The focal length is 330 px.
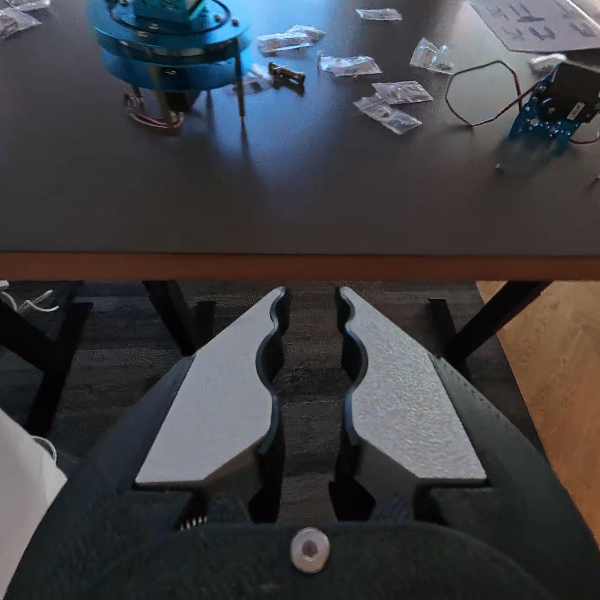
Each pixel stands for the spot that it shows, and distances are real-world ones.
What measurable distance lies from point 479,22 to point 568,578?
28.60 inches

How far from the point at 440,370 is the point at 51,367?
1442 mm

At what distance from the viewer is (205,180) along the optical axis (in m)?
0.282

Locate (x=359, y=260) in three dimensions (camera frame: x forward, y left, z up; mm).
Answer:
(249, -46, 28)

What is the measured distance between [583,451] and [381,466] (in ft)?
5.293

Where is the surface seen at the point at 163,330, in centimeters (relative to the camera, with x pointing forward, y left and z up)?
(136.7, 54.5, -12.9)

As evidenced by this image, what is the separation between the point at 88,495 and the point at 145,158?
0.954ft

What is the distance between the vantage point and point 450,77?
421mm

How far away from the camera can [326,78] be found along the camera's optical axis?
39.5cm

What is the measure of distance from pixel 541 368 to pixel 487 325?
1.671ft

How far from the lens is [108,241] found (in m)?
0.239

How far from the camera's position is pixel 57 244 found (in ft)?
0.768

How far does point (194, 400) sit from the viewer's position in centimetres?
8.1

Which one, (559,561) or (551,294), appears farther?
(551,294)

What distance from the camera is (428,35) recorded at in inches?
19.23

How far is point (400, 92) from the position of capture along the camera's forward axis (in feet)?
1.253

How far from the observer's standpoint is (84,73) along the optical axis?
0.361 m

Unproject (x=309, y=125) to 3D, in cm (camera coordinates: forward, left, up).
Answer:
(33.7, -1.1, 16.9)

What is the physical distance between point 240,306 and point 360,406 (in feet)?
4.562

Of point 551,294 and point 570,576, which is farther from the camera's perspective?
point 551,294
